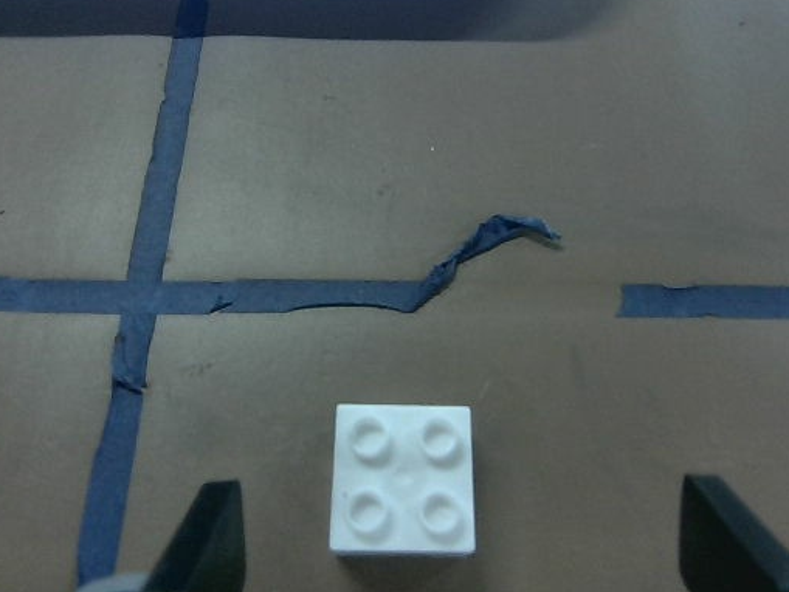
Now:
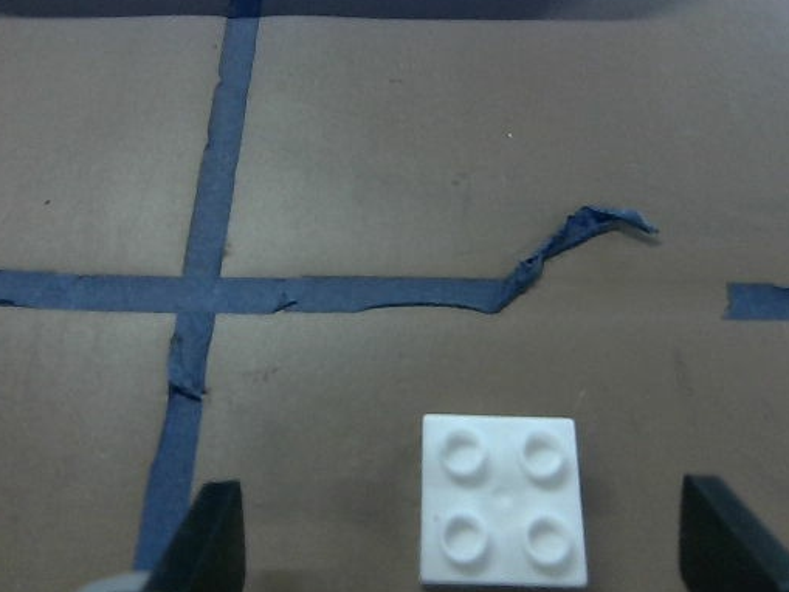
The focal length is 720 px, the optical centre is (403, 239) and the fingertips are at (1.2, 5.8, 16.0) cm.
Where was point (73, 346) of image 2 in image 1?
[25, 345]
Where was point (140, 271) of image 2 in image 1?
[87, 276]
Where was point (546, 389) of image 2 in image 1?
[455, 381]
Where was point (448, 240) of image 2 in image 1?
[372, 247]
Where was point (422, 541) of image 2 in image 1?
[332, 515]
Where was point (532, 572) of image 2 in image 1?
[426, 541]
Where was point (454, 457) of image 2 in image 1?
[362, 442]
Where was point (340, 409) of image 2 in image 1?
[268, 400]
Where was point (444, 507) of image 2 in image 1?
[352, 486]
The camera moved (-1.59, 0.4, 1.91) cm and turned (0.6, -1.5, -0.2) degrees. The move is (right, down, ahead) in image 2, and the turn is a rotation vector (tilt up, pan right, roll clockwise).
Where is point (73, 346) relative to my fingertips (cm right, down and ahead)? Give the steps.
Same point in image 1: (25, 345)
Lens distortion: small
Corrected for the turn = (25, 345) rotated by (-0.6, 1.5, 0.2) degrees = (48, 350)
Parallax in x = 48 - 73 = -25 px
Pixels from centre = 48 - 403 = -355 px
Depth = (focal length × move right - pixels from centre × move ahead) / parallax = (720 × (-1.59) - (-355) × 1.91) / (-25) = (-1144.8 - (-678.05)) / (-25) = -466.75 / (-25) = 18.7 cm
Right of the camera = (x - centre x) × depth / focal length = (73 - 403) × 18.7 / 720 = -8.6 cm
Down from the camera = (y - centre y) × depth / focal length = (346 - 239) × 18.7 / 720 = 2.8 cm
Offset = (right, down, depth) - fingertips = (-8.6, 2.8, 18.7) - (1.2, 5.8, 16.0) = (-9.8, -3.0, 2.7) cm
If I closed now, would that point be between the fingertips? no
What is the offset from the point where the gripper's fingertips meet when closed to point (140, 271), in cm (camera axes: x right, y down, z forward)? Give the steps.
Same point in image 1: (87, 276)
Lens distortion: small
Corrected for the turn = (87, 276) rotated by (-0.6, 1.5, 0.2) degrees = (109, 282)
Parallax in x = 109 - 140 = -31 px
Pixels from centre = 109 - 403 = -294 px
Depth = (focal length × move right - pixels from centre × move ahead) / parallax = (720 × (-1.59) - (-294) × 1.91) / (-31) = (-1144.8 - (-561.54)) / (-31) = -583.26 / (-31) = 18.8 cm
Right of the camera = (x - centre x) × depth / focal length = (140 - 403) × 18.8 / 720 = -6.9 cm
Down from the camera = (y - centre y) × depth / focal length = (271 - 239) × 18.8 / 720 = 0.8 cm
Offset = (right, down, depth) - fingertips = (-6.9, 0.8, 18.8) - (1.2, 5.8, 16.0) = (-8.1, -5.0, 2.8) cm
If I closed now, would that point be between the fingertips? no
